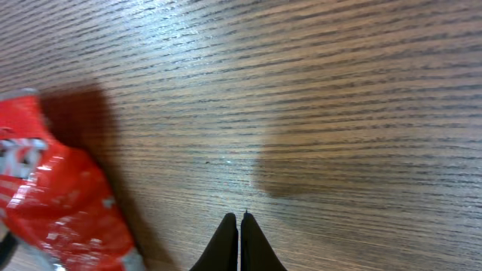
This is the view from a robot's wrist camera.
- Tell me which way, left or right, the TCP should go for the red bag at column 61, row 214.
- left
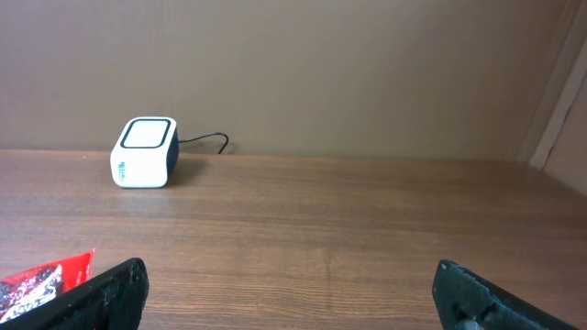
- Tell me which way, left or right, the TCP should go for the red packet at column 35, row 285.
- left
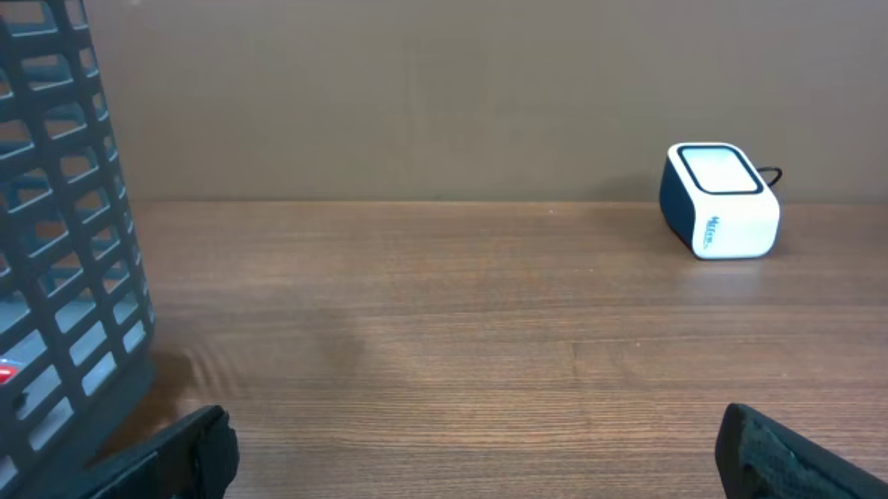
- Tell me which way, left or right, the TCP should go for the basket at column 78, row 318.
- left
